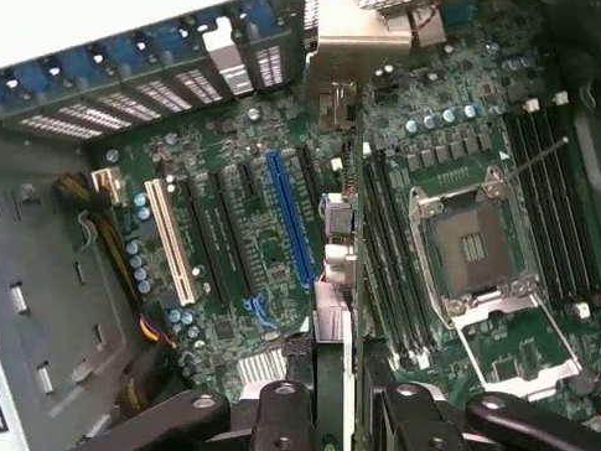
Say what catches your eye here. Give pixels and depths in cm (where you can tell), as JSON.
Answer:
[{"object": "CPU socket", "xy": [471, 248], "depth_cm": 33.6}, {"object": "gpu", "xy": [335, 278]}]

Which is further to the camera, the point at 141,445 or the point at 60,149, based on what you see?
the point at 60,149

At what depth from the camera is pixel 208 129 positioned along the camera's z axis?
1.082ft

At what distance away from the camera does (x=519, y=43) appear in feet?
1.07

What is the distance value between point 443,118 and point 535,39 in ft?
0.28

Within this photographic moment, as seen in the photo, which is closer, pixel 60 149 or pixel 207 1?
pixel 207 1

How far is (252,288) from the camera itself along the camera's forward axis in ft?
1.10

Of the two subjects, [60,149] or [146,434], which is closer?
[146,434]

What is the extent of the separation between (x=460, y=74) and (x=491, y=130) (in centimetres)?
4.4

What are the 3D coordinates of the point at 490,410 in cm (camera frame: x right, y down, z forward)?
(3.8, 3.8, 9.9)

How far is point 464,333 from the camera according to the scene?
1.111 feet

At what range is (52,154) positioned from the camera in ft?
0.93

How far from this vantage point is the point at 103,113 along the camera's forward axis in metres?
0.27

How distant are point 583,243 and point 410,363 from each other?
5.75 inches

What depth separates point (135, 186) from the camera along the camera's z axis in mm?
331

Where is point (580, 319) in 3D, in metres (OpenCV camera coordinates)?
(0.197, 0.066, 0.339)

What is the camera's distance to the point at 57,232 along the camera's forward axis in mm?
268

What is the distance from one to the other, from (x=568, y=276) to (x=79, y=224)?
32.3 centimetres
